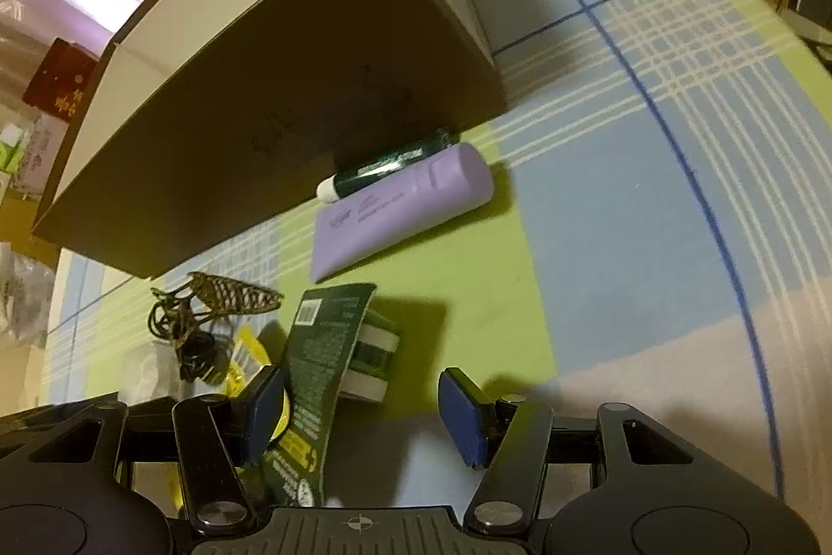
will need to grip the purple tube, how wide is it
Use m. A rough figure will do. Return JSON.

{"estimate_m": 0.03}

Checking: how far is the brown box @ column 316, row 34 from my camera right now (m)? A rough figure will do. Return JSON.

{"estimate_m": 0.17}

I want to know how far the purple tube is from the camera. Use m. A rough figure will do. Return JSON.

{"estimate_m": 0.19}

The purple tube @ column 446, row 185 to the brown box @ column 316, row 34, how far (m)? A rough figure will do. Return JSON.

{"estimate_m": 0.08}

